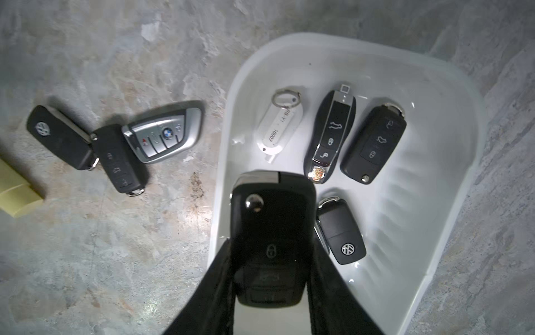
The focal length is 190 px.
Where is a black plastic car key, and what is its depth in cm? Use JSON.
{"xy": [51, 127], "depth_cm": 18.3}
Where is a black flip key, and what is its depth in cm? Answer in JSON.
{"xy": [127, 172], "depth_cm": 18.9}
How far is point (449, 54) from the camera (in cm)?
17.8
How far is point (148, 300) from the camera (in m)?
0.223
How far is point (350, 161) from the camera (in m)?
0.174
